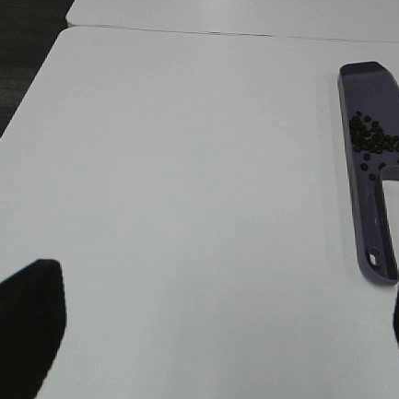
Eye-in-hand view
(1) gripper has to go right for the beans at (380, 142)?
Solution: Yep.
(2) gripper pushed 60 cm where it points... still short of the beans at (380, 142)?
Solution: Nope.
